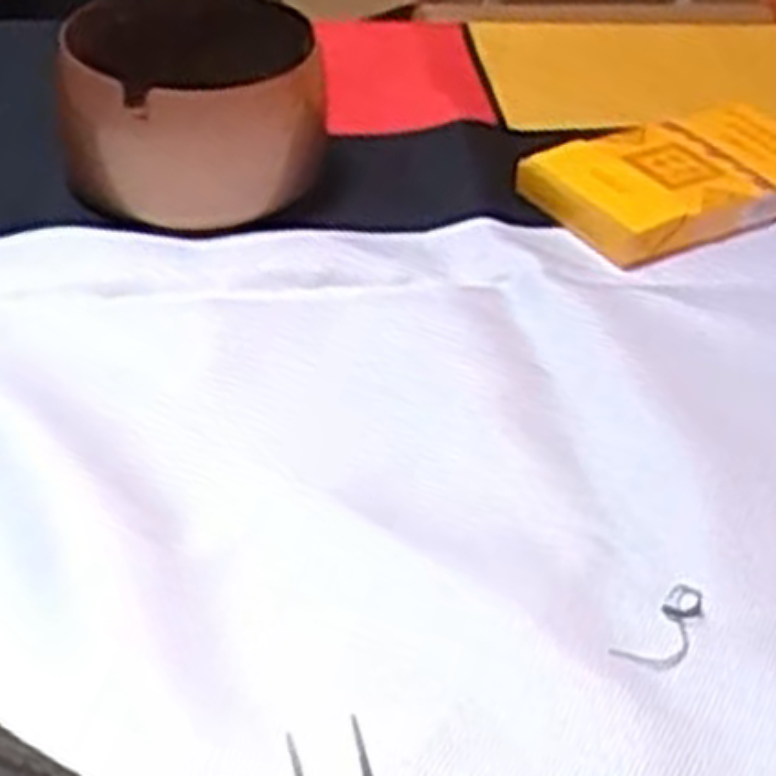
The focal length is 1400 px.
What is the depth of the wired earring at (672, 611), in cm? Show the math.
Edges: (700, 590), (629, 661)
Actual span ≈ 2.3 cm
Span in pixels = √((700 − 629)² + (661 − 590)²) = 100 px
Distance from the camera = focal length × actual span / span in pixels = 1400 × 2.3 / 100 = 32.2 cm
